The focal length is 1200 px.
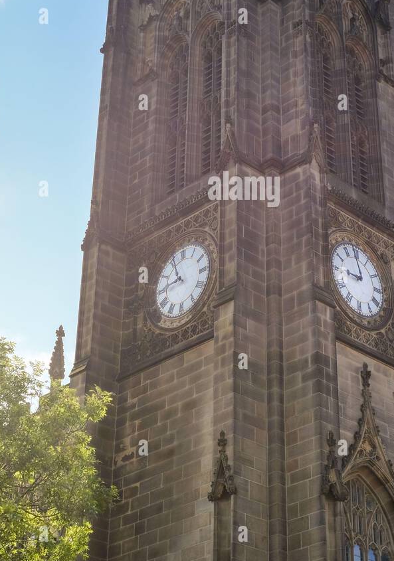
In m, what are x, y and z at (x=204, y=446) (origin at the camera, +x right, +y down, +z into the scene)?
(0.23, 4.66, 33.95)

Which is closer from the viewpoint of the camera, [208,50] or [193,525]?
[193,525]

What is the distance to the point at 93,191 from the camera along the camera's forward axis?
4292 centimetres

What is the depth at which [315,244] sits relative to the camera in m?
35.2

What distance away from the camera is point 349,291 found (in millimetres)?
37530

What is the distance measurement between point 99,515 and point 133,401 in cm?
395

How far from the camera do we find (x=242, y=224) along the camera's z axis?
35.7m

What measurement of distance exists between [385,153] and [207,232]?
8722 millimetres

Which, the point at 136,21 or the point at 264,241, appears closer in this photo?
the point at 264,241

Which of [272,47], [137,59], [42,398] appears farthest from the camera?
[137,59]

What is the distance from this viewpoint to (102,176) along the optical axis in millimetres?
43095

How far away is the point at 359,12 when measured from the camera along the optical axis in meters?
45.8

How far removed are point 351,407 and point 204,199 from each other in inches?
332

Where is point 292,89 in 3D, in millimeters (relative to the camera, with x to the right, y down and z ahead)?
(3080, -6210, 38615)

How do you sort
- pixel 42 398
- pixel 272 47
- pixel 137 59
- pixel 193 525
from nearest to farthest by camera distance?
pixel 42 398
pixel 193 525
pixel 272 47
pixel 137 59

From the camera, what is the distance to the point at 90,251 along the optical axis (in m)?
41.3

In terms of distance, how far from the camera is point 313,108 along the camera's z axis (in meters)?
38.8

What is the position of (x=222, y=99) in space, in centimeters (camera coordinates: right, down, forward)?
(83, -585, 3847)

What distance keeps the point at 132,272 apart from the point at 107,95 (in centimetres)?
795

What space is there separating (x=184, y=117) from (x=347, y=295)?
10266 millimetres

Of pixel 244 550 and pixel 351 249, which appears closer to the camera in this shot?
pixel 244 550

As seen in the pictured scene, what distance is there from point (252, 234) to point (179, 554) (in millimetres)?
9520

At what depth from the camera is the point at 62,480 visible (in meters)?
26.7
